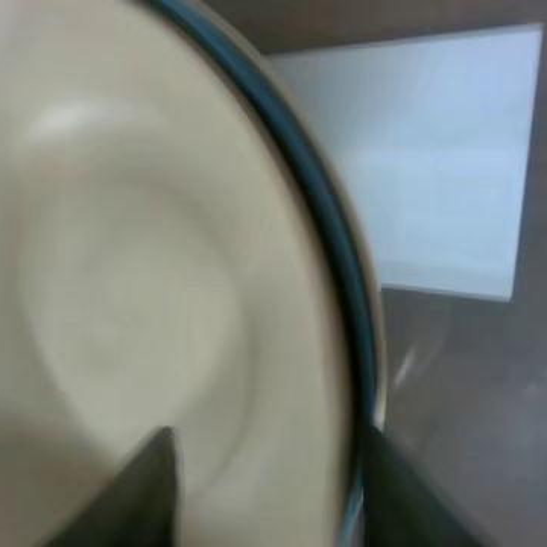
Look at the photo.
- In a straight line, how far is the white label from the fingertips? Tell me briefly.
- Measured at the fingertips, my distance to the white label is 100 millimetres.
